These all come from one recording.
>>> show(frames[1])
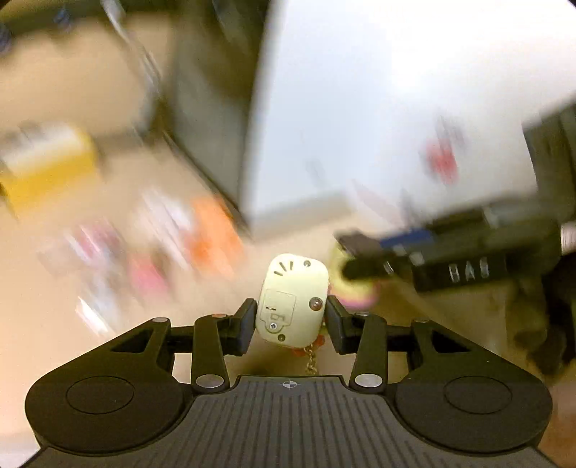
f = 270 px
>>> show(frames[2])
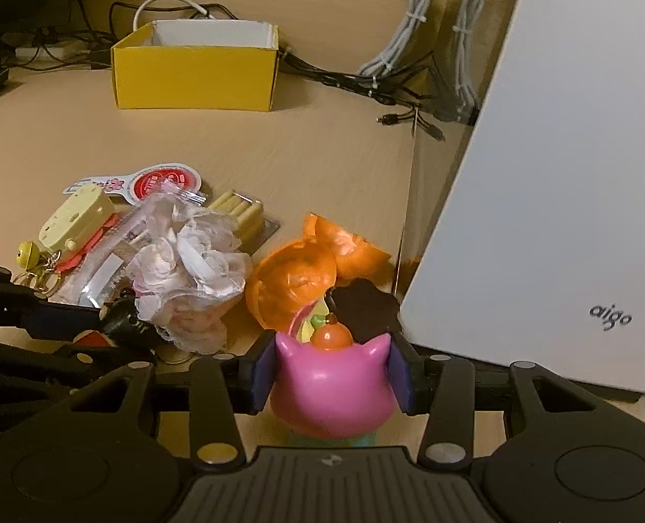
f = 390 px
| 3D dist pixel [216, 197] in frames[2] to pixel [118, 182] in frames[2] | 9.7 cm |
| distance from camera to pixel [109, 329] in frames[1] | 23.5 cm |
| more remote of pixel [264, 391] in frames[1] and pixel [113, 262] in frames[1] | pixel [113, 262] in frames[1] |
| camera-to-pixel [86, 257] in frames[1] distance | 29.7 cm |
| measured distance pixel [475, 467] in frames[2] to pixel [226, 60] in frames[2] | 48.1 cm |
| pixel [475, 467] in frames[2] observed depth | 5.4 cm |
